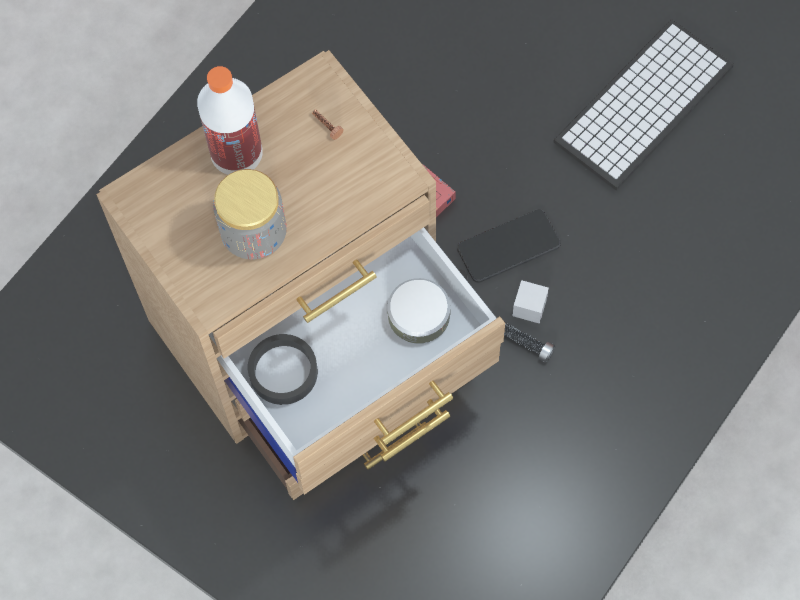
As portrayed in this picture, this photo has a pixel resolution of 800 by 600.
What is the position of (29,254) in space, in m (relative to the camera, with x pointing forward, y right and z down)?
(3.557, -0.787, -0.097)

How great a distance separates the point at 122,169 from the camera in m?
2.688

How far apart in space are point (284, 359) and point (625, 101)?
78.7 cm

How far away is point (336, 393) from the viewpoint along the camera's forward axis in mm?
2247

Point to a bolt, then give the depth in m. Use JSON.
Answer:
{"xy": [334, 130], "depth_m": 2.191}

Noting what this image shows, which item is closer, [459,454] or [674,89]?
[459,454]

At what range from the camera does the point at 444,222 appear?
104.01 inches

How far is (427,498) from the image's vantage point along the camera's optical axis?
8.098 ft

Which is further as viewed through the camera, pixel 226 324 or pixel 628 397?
pixel 628 397

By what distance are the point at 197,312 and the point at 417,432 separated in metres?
0.360

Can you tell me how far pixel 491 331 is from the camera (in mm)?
2205

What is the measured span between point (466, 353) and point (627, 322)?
17.57 inches

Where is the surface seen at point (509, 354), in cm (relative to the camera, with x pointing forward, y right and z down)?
(255.4, 16.7, 8.3)

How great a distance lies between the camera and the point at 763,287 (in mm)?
2589

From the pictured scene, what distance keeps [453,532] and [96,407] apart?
1.876 ft

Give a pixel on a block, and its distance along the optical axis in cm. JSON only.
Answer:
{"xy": [530, 301], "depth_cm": 254.0}

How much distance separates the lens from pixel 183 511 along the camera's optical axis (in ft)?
8.095

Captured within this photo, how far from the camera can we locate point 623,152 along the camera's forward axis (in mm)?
2665

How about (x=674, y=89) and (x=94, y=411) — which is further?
(x=674, y=89)
